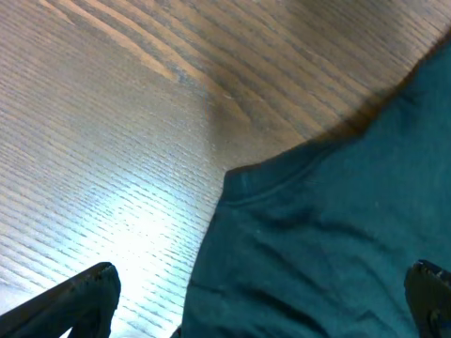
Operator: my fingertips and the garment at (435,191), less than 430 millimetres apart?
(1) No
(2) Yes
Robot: (2) Yes
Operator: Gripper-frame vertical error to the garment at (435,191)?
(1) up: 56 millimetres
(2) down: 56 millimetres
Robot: (2) down: 56 millimetres
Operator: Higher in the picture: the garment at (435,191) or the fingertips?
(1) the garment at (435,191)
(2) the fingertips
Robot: (1) the garment at (435,191)
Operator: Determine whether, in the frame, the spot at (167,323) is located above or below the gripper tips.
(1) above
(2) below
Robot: (2) below
